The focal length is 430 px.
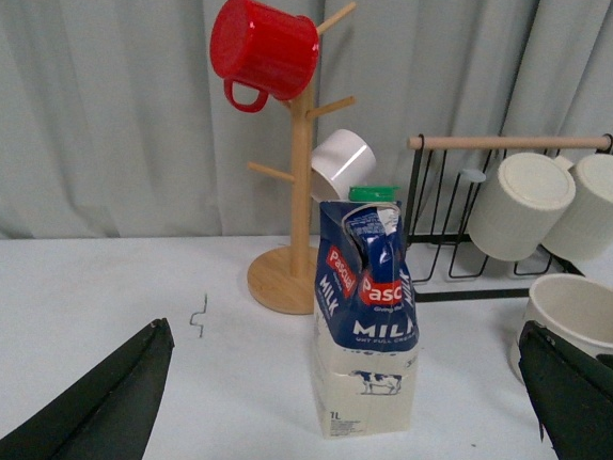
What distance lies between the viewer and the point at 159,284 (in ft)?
1.68

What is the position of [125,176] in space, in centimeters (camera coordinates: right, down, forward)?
(-22.5, -6.6, 52.4)

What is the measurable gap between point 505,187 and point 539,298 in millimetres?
110

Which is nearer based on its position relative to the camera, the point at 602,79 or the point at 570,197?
the point at 570,197

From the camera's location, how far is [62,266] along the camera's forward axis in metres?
0.54

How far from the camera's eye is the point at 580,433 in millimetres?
82

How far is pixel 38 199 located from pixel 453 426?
1.789 ft

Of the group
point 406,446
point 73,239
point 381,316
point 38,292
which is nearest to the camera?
point 381,316

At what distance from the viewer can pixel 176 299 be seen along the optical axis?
48.9 cm

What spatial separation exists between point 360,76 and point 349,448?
0.37 metres

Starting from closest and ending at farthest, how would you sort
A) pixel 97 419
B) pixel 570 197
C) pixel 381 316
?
1. pixel 97 419
2. pixel 381 316
3. pixel 570 197

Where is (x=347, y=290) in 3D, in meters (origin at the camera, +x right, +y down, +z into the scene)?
(0.028, 0.041, 0.290)

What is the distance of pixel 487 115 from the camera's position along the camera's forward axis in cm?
52.8

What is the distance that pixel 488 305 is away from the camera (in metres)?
0.49

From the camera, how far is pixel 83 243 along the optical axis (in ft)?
1.92

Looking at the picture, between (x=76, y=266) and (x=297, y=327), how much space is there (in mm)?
303

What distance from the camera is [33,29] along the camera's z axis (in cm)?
42.9

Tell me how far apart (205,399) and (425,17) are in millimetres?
441

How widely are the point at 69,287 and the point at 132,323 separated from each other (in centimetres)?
11.4

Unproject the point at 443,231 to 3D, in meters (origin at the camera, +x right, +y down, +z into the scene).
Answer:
(0.188, 0.002, 0.588)

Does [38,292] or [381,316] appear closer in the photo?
[381,316]

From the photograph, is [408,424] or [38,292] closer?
[408,424]

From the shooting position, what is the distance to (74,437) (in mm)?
62
